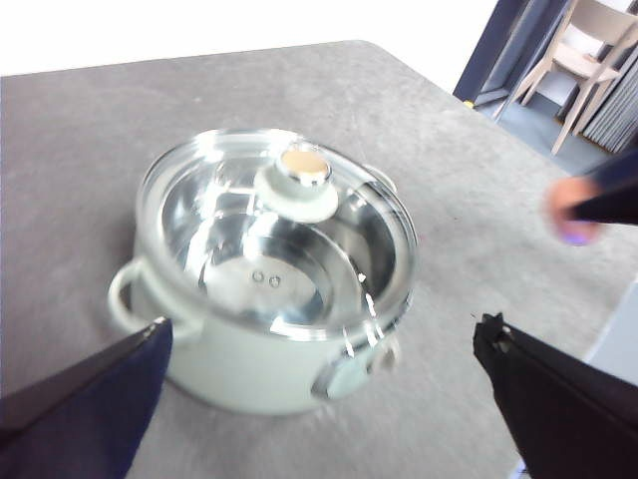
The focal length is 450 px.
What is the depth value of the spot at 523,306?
59.6 cm.
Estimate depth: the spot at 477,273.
61.8 cm.
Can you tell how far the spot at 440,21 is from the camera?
134.2 cm.
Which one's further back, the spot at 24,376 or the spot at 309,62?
The spot at 309,62.
